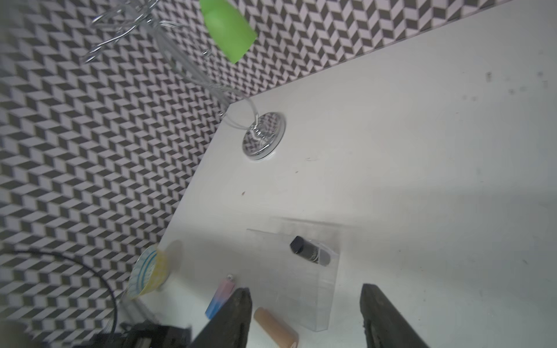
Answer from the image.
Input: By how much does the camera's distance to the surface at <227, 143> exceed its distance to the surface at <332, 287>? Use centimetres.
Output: The depth gap between the surface at <332, 287> and the farther surface at <227, 143> is 38.3 cm.
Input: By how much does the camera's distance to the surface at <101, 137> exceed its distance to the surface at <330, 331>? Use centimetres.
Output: The depth gap between the surface at <330, 331> and the farther surface at <101, 137> is 29.2 cm.
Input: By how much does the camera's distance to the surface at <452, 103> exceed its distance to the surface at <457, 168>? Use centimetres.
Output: The depth gap between the surface at <457, 168> and the farther surface at <452, 103> is 4.4 cm.
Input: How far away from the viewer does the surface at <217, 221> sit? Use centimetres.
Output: As far as I can tell, the surface at <217, 221> is 49.8 cm from the camera.
